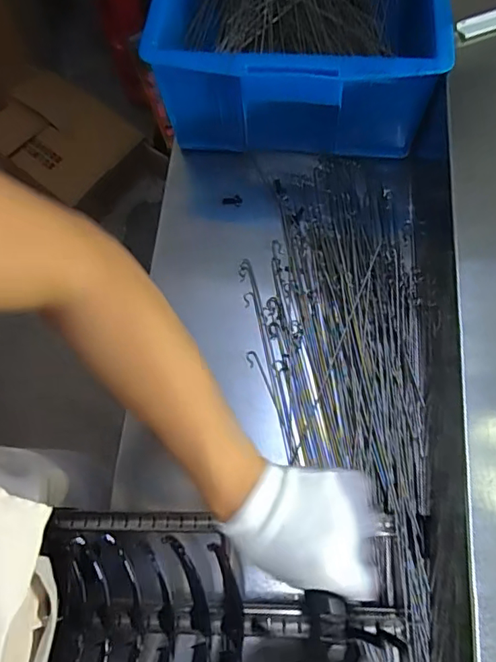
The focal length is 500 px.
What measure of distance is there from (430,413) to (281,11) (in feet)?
1.58

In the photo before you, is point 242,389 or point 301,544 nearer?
point 301,544

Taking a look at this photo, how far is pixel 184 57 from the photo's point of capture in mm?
482

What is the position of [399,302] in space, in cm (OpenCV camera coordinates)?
(16.2, -3.0, 52.9)

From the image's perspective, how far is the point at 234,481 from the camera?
371 mm

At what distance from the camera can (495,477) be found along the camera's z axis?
1.167 feet

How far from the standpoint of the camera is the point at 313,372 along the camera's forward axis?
533mm

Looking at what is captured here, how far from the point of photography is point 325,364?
0.53 m

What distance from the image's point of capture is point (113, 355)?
327mm

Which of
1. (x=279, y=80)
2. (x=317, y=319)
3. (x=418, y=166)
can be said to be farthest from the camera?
(x=418, y=166)

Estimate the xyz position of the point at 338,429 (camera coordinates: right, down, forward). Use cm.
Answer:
(9.2, 10.0, 50.8)

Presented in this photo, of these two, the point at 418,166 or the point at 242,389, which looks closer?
the point at 242,389

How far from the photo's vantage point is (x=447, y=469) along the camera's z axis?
470 millimetres

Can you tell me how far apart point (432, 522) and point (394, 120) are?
0.43 meters

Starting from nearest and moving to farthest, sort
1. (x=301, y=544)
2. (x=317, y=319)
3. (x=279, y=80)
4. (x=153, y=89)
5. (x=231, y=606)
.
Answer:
(x=301, y=544) → (x=231, y=606) → (x=279, y=80) → (x=317, y=319) → (x=153, y=89)

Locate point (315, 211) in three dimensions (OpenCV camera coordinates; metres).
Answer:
(0.082, -0.142, 0.592)

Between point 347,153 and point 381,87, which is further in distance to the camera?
point 347,153

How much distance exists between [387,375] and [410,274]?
12.4 cm

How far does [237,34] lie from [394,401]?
18.07 inches

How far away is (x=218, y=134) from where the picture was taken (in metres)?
0.60

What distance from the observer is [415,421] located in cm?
49.4

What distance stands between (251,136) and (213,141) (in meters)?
0.05

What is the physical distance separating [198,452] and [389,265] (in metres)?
0.31
